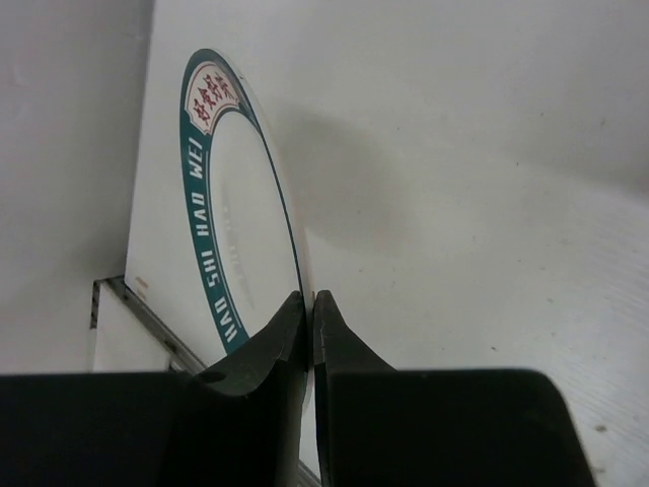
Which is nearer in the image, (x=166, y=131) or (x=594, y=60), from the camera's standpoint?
(x=594, y=60)

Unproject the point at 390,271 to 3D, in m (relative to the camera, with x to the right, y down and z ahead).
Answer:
(0.047, 0.018, 0.295)

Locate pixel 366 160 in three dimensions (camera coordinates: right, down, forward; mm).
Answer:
(29, -63, 294)

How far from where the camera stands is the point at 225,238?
0.790 ft

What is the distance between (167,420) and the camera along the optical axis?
31mm

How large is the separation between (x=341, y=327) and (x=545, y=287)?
0.185 meters

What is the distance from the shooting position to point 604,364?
0.224m

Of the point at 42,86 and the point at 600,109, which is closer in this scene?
the point at 600,109

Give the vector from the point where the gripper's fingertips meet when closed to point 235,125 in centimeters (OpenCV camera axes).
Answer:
(-3.8, -7.7, 4.3)

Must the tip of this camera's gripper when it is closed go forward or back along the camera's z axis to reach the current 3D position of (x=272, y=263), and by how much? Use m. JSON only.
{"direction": "forward", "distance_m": 0.062}

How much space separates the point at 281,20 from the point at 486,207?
228 millimetres

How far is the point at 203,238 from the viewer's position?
0.256 meters

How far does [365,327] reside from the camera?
32.1cm

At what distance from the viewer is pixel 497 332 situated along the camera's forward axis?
259mm

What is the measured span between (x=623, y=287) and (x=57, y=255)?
650mm

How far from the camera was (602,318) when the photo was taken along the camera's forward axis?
0.222 m

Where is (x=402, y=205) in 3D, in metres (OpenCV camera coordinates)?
(0.053, -0.029, 0.281)

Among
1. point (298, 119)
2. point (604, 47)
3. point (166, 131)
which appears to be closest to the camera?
point (604, 47)

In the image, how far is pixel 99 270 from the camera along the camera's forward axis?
2.067 ft

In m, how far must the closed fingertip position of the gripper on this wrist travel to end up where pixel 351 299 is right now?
0.175

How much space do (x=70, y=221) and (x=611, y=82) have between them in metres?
0.622

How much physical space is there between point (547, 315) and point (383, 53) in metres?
0.204

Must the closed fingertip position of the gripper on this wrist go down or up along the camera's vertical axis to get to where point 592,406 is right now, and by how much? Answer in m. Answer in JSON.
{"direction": "down", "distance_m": 0.074}

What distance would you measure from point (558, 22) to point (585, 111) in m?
0.051

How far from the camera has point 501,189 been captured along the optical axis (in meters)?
0.245

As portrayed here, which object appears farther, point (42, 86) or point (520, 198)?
point (42, 86)

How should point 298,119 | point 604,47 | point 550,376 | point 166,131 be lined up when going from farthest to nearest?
point 166,131
point 298,119
point 550,376
point 604,47
